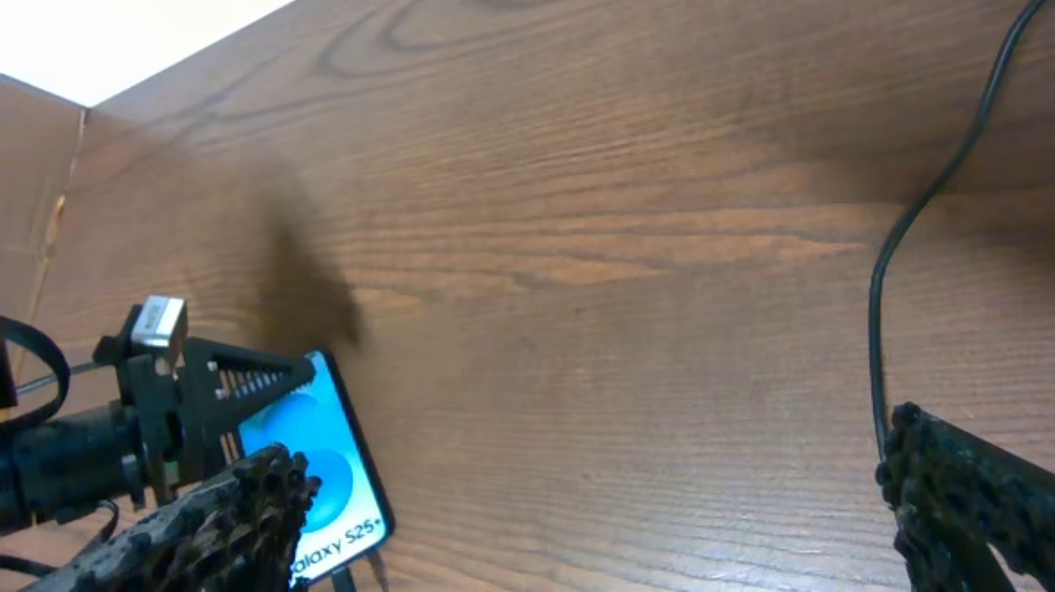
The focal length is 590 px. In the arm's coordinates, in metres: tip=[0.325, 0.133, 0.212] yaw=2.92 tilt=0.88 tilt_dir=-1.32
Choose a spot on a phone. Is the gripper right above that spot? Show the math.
Phone: pixel (306, 421)
Spot straight below the gripper: (795, 471)
Error right in the picture ≈ -0.328 m
Error up in the picture ≈ 0.029 m
Picture right, in the arm's axes = (cos(yaw), sin(yaw)) = (cos(2.92), sin(2.92)) = (-0.976, 0.220)
Picture up, in the arm's axes = (-sin(yaw), cos(yaw)) = (-0.220, -0.976)
Move = error right × picture right + error up × picture up = -0.328 × (-0.976, 0.220) + 0.029 × (-0.220, -0.976) = (0.314, -0.100) m
Target = tip + move = (0.325, 0.133) + (0.314, -0.100) = (0.639, 0.033) m
Length of the move = √(0.314² + (-0.100)²) = 0.330 m
Lined up (within 0.02 m)? 0.330 ≥ 0.02, so no
